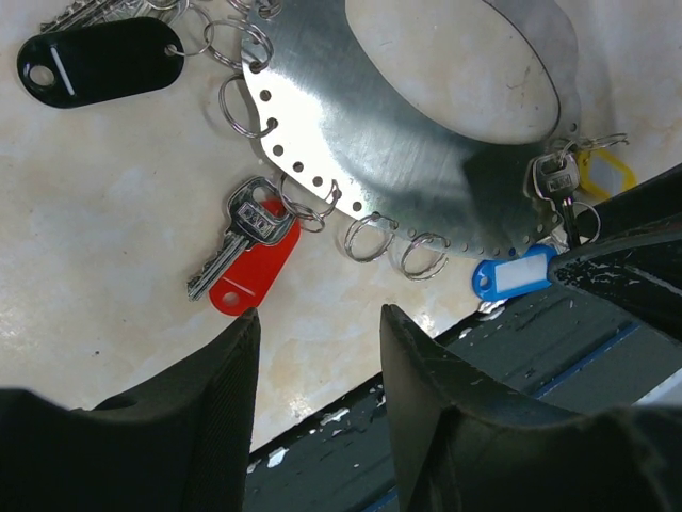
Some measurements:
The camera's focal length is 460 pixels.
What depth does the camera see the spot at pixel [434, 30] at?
Looking through the camera, the spot at pixel [434, 30] is about 7.2 in away.
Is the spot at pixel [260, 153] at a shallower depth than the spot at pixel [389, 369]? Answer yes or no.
No
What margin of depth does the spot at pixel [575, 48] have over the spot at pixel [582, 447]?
Behind the spot at pixel [582, 447], at a greater camera distance, sits the spot at pixel [575, 48], by 6.7 in.
